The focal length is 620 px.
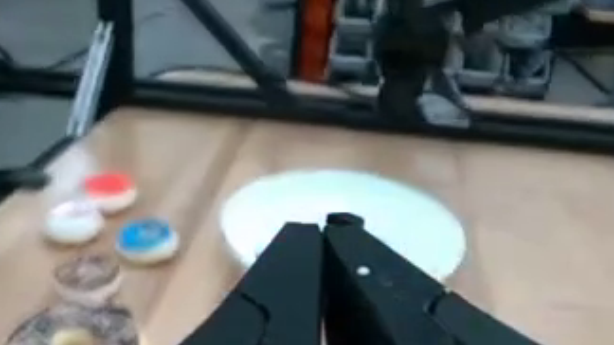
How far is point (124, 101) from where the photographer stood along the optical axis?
2.499ft

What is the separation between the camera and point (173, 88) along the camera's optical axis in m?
0.790

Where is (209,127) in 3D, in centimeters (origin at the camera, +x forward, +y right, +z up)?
(71.8, -11.7, 5.3)

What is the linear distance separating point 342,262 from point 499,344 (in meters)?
0.027

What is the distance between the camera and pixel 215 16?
71.7 cm

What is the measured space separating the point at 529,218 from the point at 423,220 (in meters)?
0.114

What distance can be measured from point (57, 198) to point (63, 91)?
0.288 metres

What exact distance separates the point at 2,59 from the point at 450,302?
863 millimetres

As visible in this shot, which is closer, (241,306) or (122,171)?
(241,306)

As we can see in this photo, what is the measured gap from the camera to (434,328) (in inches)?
2.66

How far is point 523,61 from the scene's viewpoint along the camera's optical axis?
2203 mm

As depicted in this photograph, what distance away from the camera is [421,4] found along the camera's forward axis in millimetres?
562

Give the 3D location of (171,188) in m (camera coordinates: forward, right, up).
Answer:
(0.574, -0.129, -0.015)

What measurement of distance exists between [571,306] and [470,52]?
1.900 meters

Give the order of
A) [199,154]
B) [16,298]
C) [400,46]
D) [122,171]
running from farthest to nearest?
[400,46]
[199,154]
[122,171]
[16,298]

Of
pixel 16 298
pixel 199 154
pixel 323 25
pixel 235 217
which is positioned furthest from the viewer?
pixel 323 25

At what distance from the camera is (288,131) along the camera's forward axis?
72.2 centimetres

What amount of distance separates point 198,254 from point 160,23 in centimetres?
332.3

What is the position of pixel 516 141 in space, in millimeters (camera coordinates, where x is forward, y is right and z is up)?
(728, 240, 37)

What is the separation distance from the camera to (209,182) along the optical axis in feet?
1.942

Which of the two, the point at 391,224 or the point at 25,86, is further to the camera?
the point at 25,86

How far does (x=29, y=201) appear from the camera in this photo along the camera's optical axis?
1.741 feet
